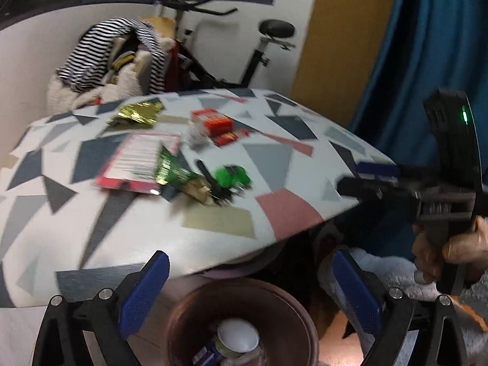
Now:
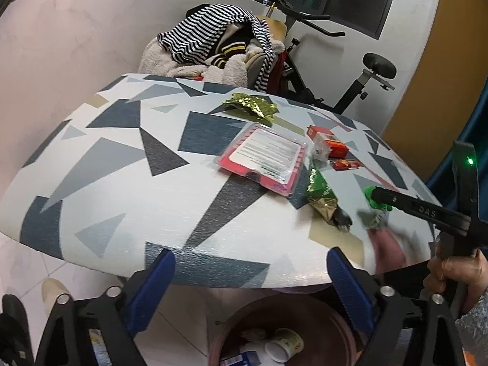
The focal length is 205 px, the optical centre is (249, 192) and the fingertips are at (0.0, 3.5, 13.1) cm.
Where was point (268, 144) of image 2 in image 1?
[142, 148]
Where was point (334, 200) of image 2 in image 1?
[200, 181]
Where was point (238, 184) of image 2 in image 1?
[116, 197]
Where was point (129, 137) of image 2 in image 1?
[35, 187]
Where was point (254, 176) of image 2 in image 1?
[126, 185]
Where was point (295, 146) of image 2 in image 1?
[170, 139]
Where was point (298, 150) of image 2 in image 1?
[174, 141]
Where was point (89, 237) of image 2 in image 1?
[23, 283]
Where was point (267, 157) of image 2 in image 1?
[138, 162]
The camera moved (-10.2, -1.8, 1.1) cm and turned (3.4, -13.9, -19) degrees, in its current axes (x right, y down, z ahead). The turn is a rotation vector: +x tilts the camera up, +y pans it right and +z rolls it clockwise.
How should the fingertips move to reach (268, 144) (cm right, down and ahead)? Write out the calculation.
Same point in image 1: (142, 148)
Lens distortion: too large to triangulate
Estimated depth ≈ 33.0 cm
Right of the camera ≈ 3.2 cm
Down from the camera ≈ -7.9 cm
Offset = (right, down, depth) - fingertips = (3.2, -7.9, 33.0) - (0.0, 3.5, 13.1) = (3.2, -11.4, 19.9) cm
Is that point where the fingertips would close? no
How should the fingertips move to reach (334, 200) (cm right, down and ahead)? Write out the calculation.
Same point in image 1: (200, 181)
Lens distortion: too large to triangulate
Estimated depth ≈ 25.0 cm
Right of the camera ≈ 11.1 cm
Down from the camera ≈ 1.0 cm
Offset = (right, down, depth) - fingertips = (11.1, 1.0, 25.0) - (0.0, 3.5, 13.1) = (11.1, -2.5, 11.9) cm
Is that point where the fingertips would close? no
